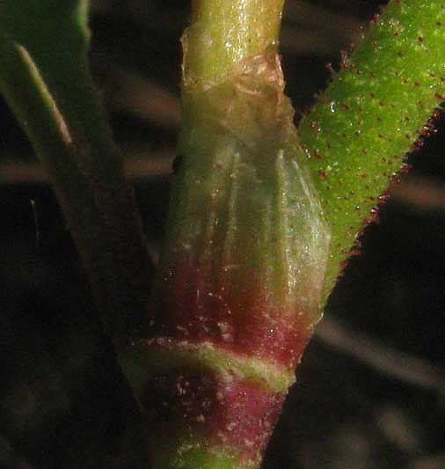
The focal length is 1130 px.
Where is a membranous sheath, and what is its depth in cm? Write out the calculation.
Pixel: (235, 272)
Edges: (214, 462), (256, 57)
Size in the image = sqrt((256 - 214)^2 + (462 - 57)^2) = 407 px
Physical size ≈ 1.4 cm
Distance from the camera = focal length * physical size / size in the image = 1130 * 1.4 / 407 = 3.9 cm
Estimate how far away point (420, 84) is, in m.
0.041
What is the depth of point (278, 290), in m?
0.039
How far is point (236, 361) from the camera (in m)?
0.039
